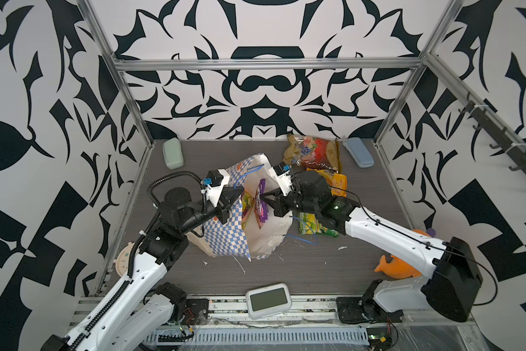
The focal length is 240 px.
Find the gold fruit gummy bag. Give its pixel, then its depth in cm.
(300, 150), 114.2 cm
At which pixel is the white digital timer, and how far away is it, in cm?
(262, 302), 73.5 cm
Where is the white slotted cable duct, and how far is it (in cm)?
(242, 335), 71.7 cm
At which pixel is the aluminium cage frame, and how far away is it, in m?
(419, 63), 0.938 m
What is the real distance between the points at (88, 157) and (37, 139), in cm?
21.5
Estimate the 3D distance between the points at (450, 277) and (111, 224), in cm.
105.8
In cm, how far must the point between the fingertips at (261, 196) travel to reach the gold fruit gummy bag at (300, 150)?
45.7
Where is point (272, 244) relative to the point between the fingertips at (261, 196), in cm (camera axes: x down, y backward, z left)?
14.7, 1.1, -3.7
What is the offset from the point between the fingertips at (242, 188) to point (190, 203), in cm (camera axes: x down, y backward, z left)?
1.6, 16.2, 10.6
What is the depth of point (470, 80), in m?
0.751
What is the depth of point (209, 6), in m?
0.812
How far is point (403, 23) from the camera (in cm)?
85.6
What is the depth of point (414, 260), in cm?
46.1
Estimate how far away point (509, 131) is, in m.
0.629
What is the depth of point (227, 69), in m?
0.993
